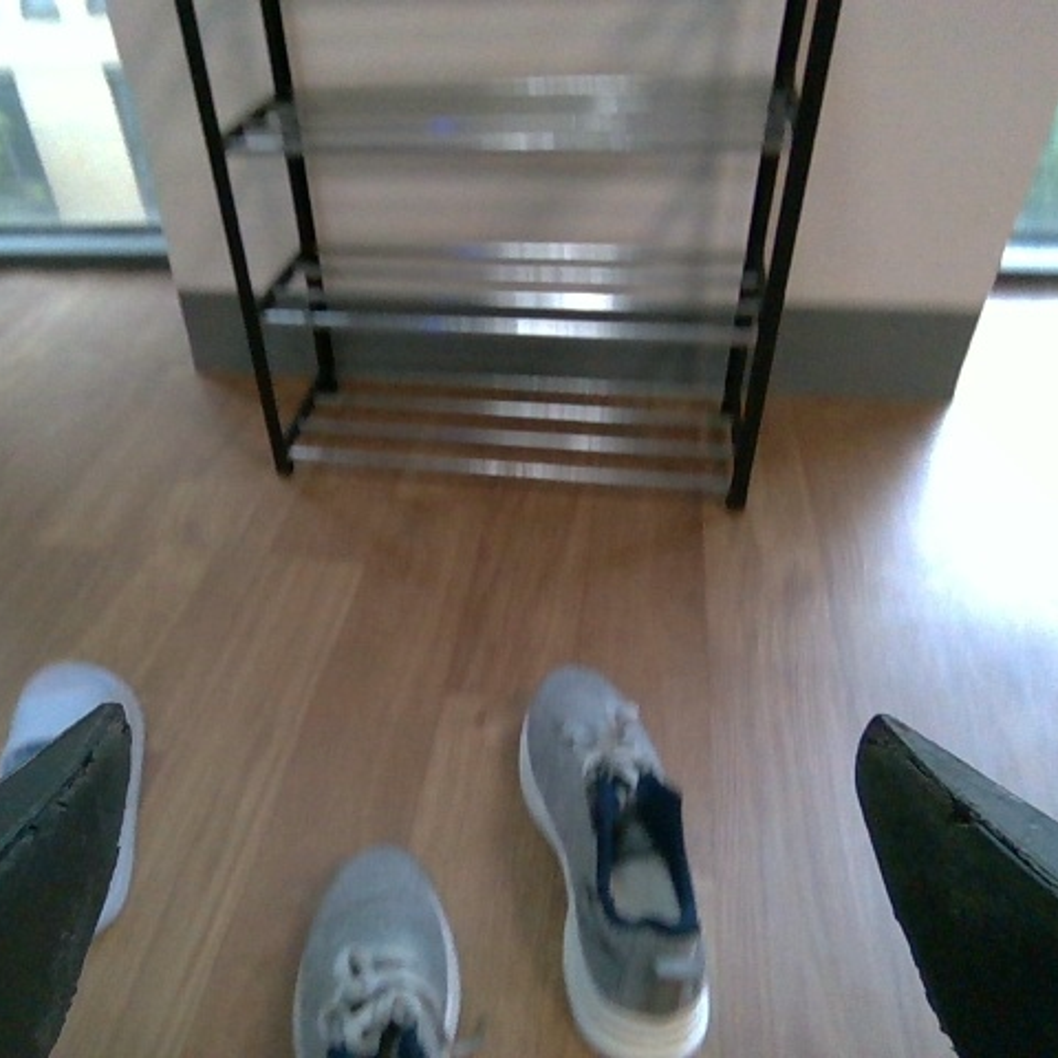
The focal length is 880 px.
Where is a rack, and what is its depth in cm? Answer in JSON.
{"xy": [596, 428], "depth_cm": 107.1}
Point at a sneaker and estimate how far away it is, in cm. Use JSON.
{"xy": [602, 803], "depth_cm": 54.1}
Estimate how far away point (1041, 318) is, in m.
1.190
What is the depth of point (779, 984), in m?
0.554
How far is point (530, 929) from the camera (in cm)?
59.5
